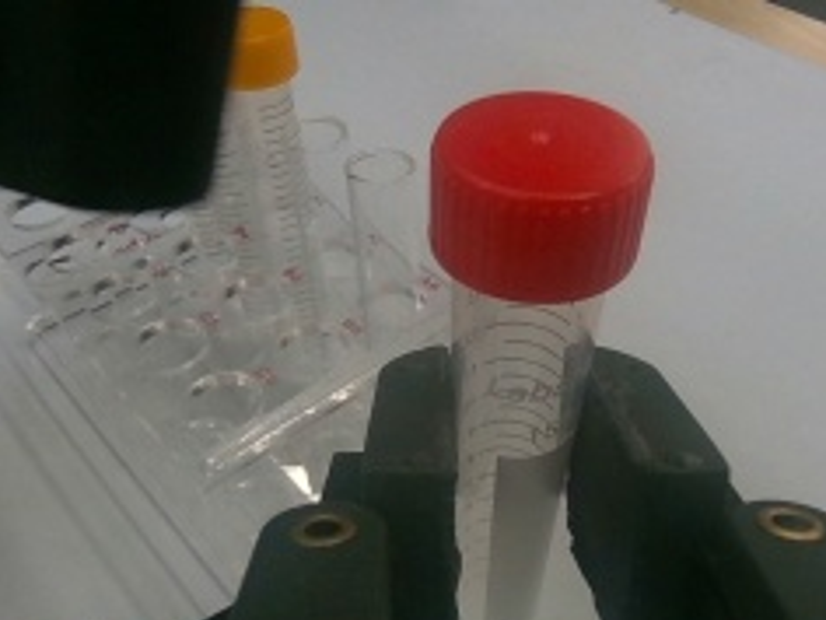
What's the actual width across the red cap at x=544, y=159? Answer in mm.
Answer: 17 millimetres.
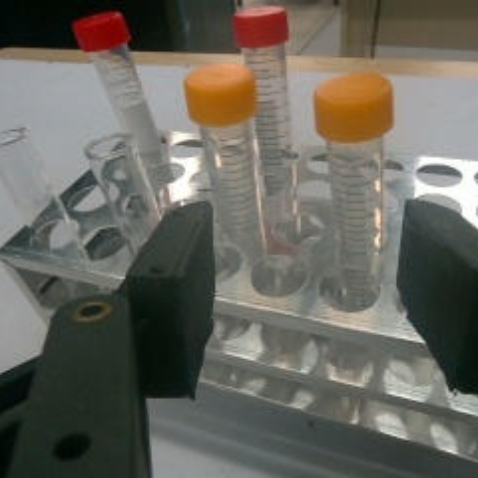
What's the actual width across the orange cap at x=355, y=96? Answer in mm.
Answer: 20 millimetres.
